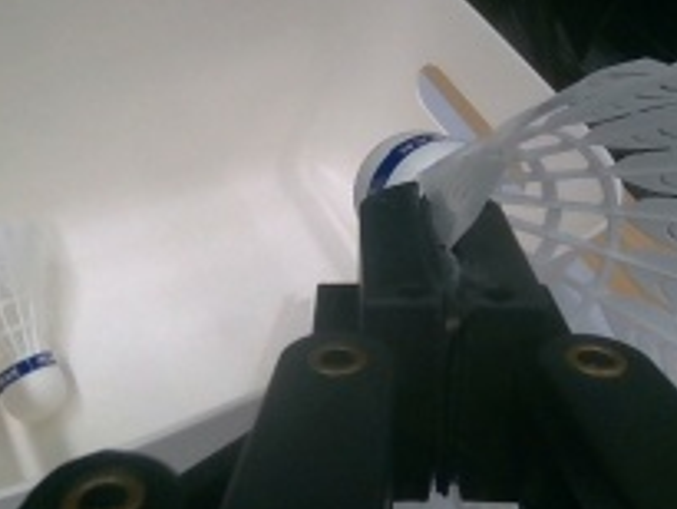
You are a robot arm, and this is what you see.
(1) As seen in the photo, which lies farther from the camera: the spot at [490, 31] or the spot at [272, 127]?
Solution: the spot at [272, 127]
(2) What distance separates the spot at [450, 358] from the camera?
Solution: approximately 8.1 centimeters
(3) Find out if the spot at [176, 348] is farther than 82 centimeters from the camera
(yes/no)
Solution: no
